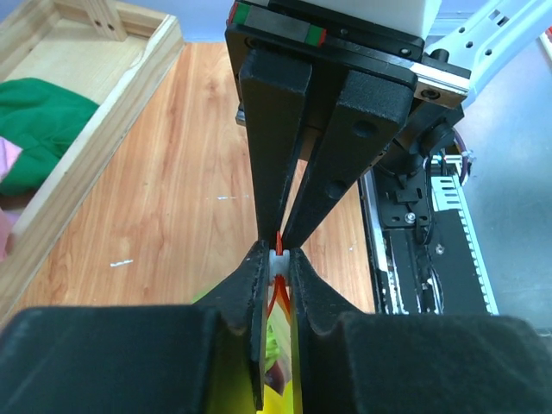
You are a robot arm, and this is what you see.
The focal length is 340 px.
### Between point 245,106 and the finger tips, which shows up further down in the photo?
the finger tips

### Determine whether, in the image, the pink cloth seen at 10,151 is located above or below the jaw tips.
above

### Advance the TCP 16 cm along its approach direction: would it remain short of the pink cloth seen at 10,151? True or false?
false

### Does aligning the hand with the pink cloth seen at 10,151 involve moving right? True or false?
false

